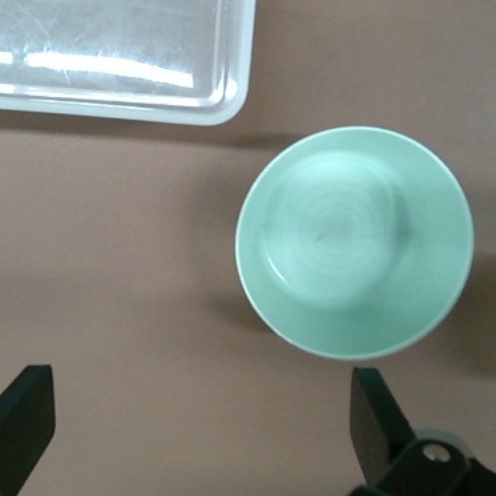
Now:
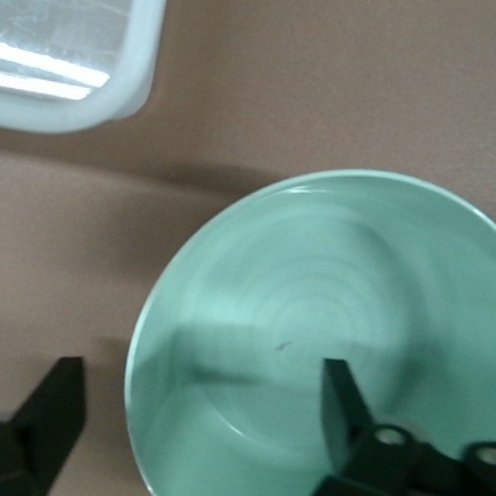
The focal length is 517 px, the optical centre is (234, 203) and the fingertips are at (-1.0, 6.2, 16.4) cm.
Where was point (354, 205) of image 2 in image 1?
[353, 149]
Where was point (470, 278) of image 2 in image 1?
[425, 187]
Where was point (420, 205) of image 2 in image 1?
[393, 146]
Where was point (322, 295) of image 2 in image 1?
[340, 205]
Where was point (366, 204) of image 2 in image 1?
[360, 147]
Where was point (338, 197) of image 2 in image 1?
[343, 145]
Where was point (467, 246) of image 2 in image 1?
[419, 168]
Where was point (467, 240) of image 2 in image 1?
[418, 163]
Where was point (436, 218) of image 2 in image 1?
[403, 153]
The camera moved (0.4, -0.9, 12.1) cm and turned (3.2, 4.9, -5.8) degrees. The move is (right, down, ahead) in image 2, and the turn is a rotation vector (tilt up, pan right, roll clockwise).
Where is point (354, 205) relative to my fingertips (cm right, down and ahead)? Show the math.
Same point in image 1: (353, 149)
Lens distortion: small
With the camera's turn undone = (353, 149) rotated by (-3.2, -4.9, 5.8) degrees = (310, 188)
Shift in x = 310 - 354 = -44 px
Pixels from centre = 310 - 234 = 76 px
Depth = (focal length * move right - pixels from centre * move ahead) / shift = (517 * 0.4 - 76 * 12.1) / (-44) = (206.8 - 919.6) / (-44) = -712.8 / (-44) = 16.2 cm
Right of the camera = (x - centre x) * depth / focal length = (354 - 234) * 16.2 / 517 = 3.8 cm
Down from the camera = (y - centre y) * depth / focal length = (205 - 203) * 16.2 / 517 = 0.1 cm
Offset = (right, down, depth) - fingertips = (3.8, 0.1, 16.2) - (-1.0, 6.2, 16.4) = (4.8, -6.1, -0.2) cm
Would the fingertips close on that exact spot? no
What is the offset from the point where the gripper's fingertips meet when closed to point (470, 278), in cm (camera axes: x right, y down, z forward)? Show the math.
Same point in image 1: (425, 187)
Lens distortion: small
With the camera's turn undone = (425, 187) rotated by (-3.2, -4.9, 5.8) degrees = (376, 233)
Shift in x = 376 - 470 = -94 px
Pixels from centre = 376 - 234 = 142 px
Depth = (focal length * move right - pixels from centre * move ahead) / shift = (517 * 0.4 - 142 * 12.1) / (-94) = (206.8 - 1718.2) / (-94) = -1511.4 / (-94) = 16.1 cm
Right of the camera = (x - centre x) * depth / focal length = (470 - 234) * 16.1 / 517 = 7.3 cm
Down from the camera = (y - centre y) * depth / focal length = (278 - 203) * 16.1 / 517 = 2.3 cm
Offset = (right, down, depth) - fingertips = (7.3, 2.3, 16.1) - (-1.0, 6.2, 16.4) = (8.3, -3.9, -0.3) cm
Would the fingertips close on that exact spot? no
